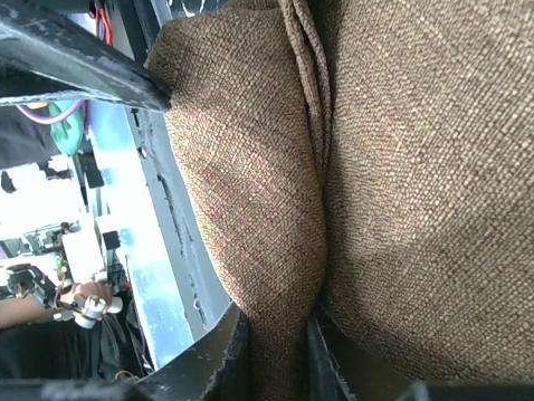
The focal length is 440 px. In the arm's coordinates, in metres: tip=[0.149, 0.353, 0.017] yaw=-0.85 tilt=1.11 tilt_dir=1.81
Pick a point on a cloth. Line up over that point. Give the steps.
Cloth: at (466, 142)
Going straight down, the gripper lands at: (307, 295)
Gap right in the picture ≈ 0.056 m
Gap up in the picture ≈ 0.064 m
Picture right, in the arm's axes = (cos(yaw), sin(yaw)) = (cos(-0.85), sin(-0.85)) = (0.660, -0.751)
Picture up, in the arm's axes = (-sin(yaw), cos(yaw)) = (0.751, 0.660)
Move = gap right · picture right + gap up · picture up = 0.056 · (0.660, -0.751) + 0.064 · (0.751, 0.660) = (0.085, 0.000) m
New position = tip + move = (0.149, 0.353) + (0.085, 0.000) = (0.234, 0.353) m
Distance to move = √(0.085² + 0.000²) = 0.085 m
Lined up already (within 0.02 m)? 0.085 ≥ 0.02, so no
